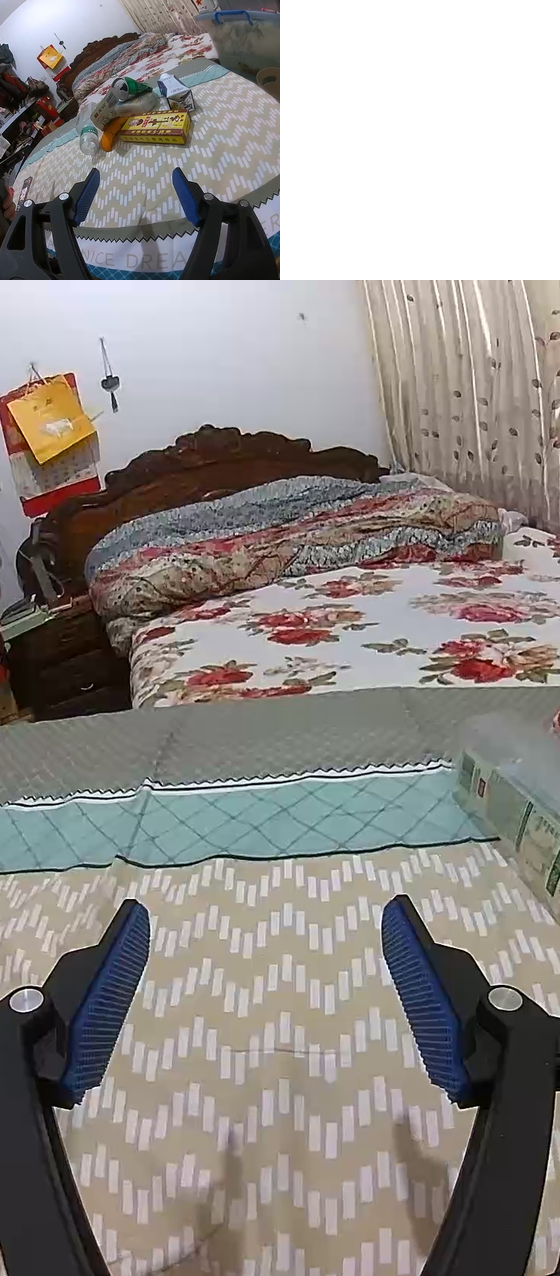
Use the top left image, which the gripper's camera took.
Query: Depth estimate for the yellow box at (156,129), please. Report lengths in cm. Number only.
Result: 20.7
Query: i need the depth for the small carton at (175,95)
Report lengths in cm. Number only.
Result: 21.5
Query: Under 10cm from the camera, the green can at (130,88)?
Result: No.
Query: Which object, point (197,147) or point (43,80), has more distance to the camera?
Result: point (43,80)
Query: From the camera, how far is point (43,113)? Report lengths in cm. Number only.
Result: 166.9
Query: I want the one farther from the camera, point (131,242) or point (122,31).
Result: point (122,31)
